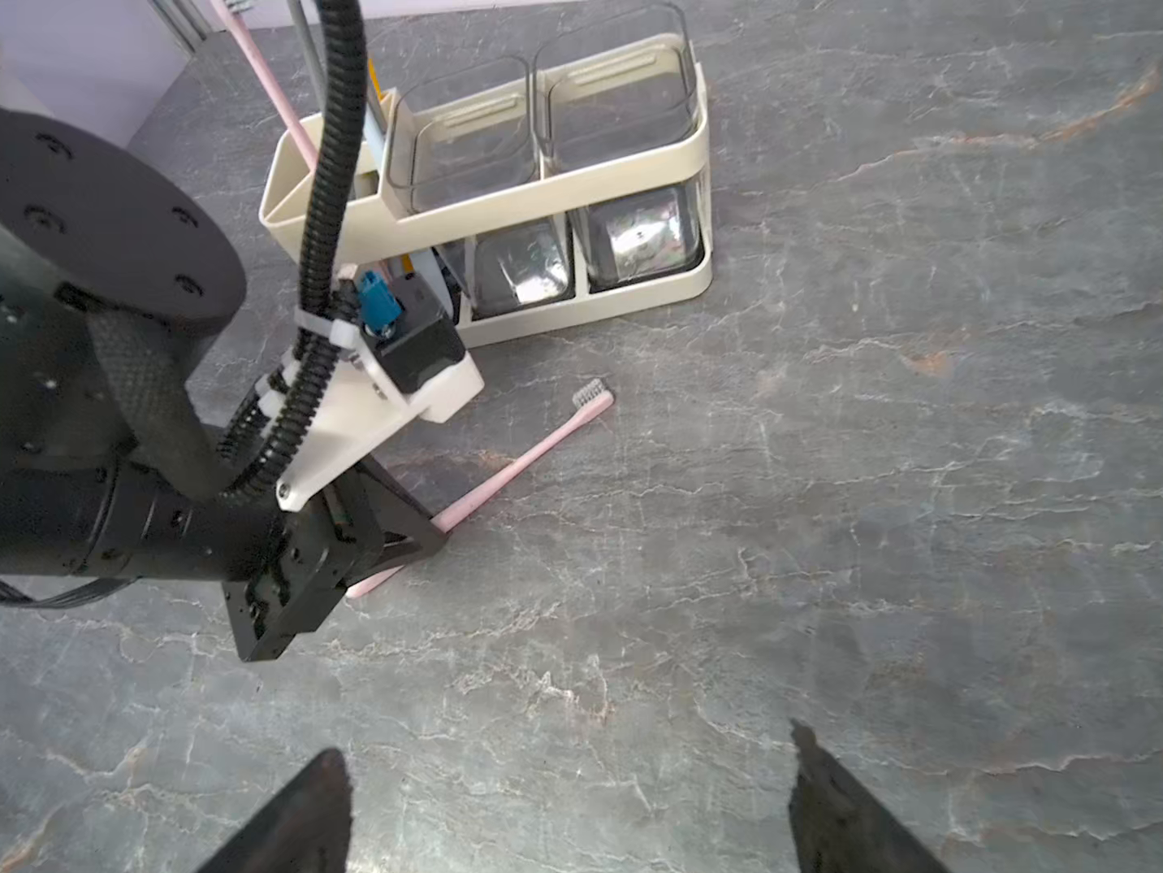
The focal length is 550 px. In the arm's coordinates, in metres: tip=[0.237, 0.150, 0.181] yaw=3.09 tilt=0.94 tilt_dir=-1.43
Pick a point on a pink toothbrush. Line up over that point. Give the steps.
Pink toothbrush: at (592, 397)
Going straight down, the gripper lands at: (667, 769)
Gap right in the image ≈ -0.030 m
Gap up in the image ≈ 0.184 m
Image right, in the arm's axes = (cos(yaw), sin(yaw)) = (cos(3.09), sin(3.09)) = (-0.999, 0.052)
Image up, in the arm's axes = (-sin(yaw), cos(yaw)) = (-0.052, -0.999)
Move = gap right × image right + gap up × image up = -0.030 × (-0.999, 0.052) + 0.184 × (-0.052, -0.999) = (0.020, -0.185) m
New position = tip + move = (0.237, 0.150) + (0.020, -0.185) = (0.257, -0.035) m
Distance to move = √(0.020² + (-0.185)²) = 0.186 m
Lined up before the move (within 0.02 m)? 0.186 ≥ 0.02, so no
